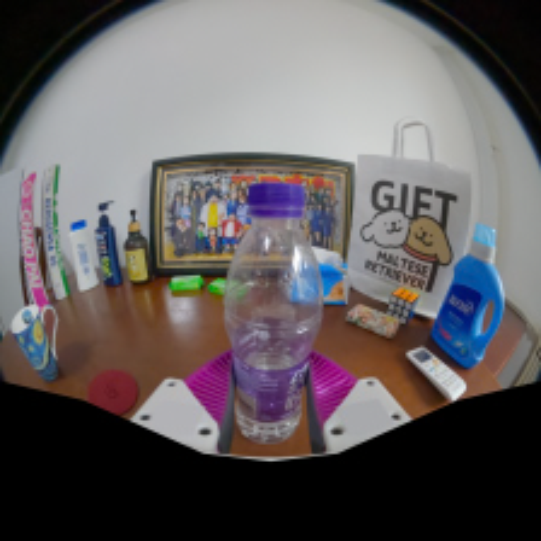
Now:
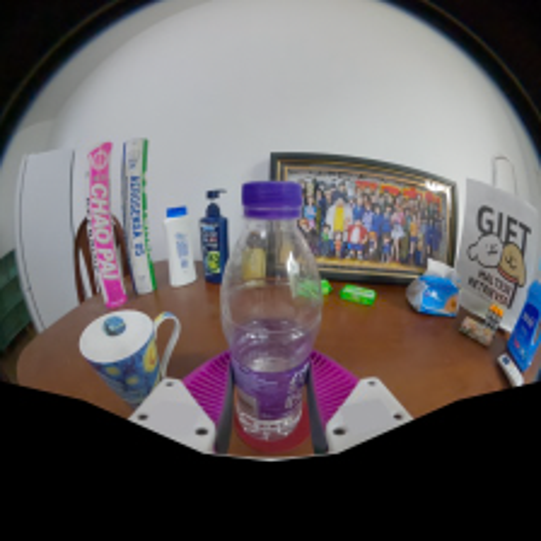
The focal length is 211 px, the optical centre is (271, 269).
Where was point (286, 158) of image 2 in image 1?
[166, 164]
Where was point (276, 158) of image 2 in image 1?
[157, 165]
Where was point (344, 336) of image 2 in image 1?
[194, 328]
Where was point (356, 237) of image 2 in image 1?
[230, 232]
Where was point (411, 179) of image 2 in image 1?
[297, 167]
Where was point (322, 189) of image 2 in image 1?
[197, 189]
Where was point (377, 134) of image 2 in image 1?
[264, 126]
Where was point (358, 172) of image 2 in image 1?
[235, 167]
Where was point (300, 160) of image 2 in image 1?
[178, 164]
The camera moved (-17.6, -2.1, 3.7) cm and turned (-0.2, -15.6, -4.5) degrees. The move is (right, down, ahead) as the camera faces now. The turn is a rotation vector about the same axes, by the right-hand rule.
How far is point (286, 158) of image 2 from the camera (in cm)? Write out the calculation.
Match in image 1: (166, 164)
Lens distortion: too large to triangulate
Depth: about 51.7 cm
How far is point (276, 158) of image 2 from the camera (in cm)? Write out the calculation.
Match in image 1: (157, 165)
Lens distortion: too large to triangulate
Depth: about 52.0 cm
